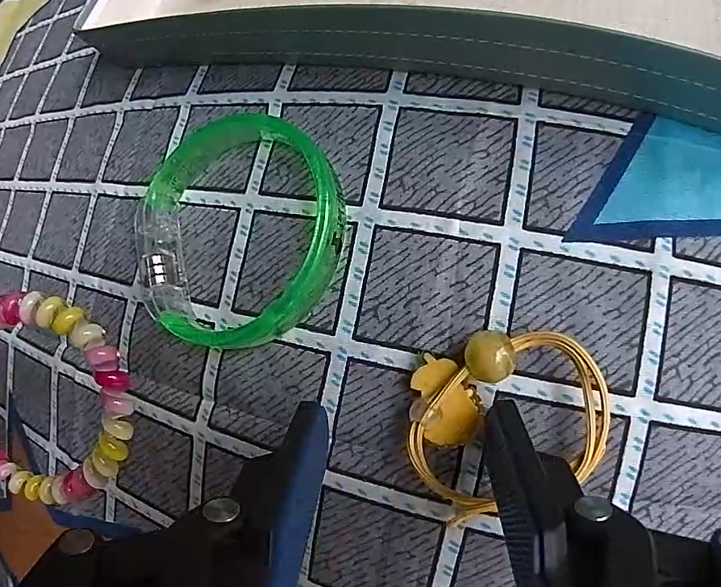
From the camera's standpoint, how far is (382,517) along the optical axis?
0.13m

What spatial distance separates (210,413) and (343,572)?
66 mm

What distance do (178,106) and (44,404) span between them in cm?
14.3

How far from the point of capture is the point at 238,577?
68mm

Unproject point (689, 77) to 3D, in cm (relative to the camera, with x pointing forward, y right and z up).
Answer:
(9.7, 8.2, 5.5)

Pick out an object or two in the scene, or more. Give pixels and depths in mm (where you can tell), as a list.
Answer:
- tray (498, 44): 118 mm
- yellow hair tie (453, 413)

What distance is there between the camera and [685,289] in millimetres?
113

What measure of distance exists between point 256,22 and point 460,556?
17.2 centimetres

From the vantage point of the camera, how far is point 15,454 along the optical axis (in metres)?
0.20

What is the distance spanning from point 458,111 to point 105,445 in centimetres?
14.0

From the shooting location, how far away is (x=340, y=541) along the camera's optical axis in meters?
0.14

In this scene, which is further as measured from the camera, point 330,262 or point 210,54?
point 210,54

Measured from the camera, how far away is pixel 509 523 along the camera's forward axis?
0.285 ft

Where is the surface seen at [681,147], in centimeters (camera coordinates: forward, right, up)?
(11.8, 9.3, 4.3)

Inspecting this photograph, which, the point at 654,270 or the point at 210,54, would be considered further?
the point at 210,54

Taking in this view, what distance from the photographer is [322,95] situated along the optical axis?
0.526 feet

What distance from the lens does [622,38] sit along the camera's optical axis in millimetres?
95

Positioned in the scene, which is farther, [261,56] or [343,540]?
[261,56]
